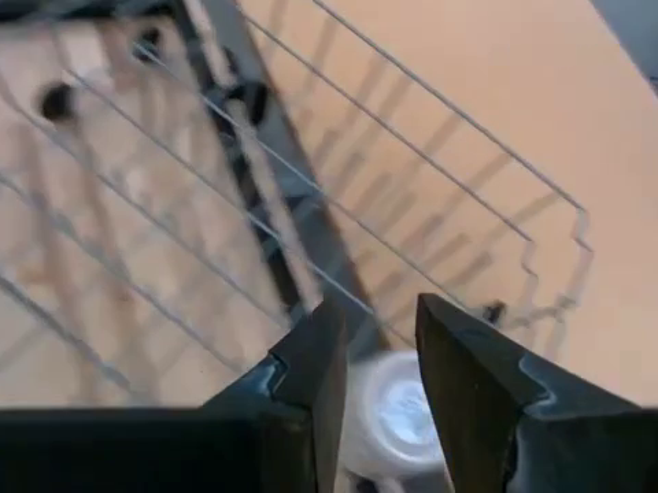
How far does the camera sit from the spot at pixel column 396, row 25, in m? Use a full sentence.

The distance between the lens and the spot at pixel column 396, row 25 is 0.696 m.

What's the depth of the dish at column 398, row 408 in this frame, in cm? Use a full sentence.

The dish at column 398, row 408 lies at roughly 33.1 cm from the camera.

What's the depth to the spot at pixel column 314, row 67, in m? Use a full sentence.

The spot at pixel column 314, row 67 appears at a camera distance of 0.615 m.

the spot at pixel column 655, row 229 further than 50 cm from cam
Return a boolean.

true

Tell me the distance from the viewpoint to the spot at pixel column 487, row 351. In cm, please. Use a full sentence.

The spot at pixel column 487, row 351 sits 7.4 cm from the camera.

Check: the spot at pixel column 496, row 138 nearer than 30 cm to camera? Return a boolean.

false

